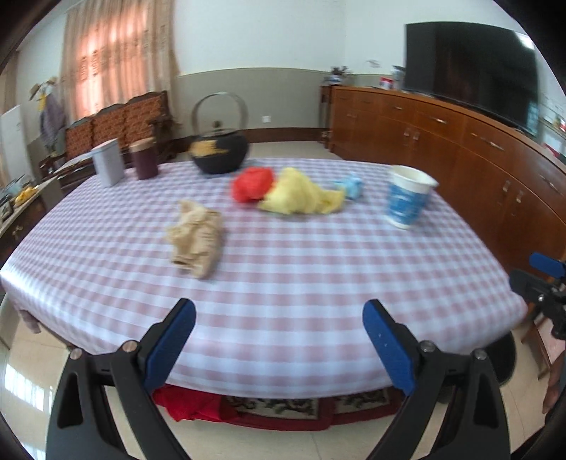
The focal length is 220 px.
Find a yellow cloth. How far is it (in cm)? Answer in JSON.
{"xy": [293, 194], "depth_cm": 29.9}
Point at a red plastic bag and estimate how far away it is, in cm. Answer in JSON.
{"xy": [254, 182], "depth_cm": 30.5}
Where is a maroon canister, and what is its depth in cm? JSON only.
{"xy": [142, 150], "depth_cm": 43.8}
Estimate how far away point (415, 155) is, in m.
1.091
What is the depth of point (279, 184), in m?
0.304
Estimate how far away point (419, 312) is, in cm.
18.2
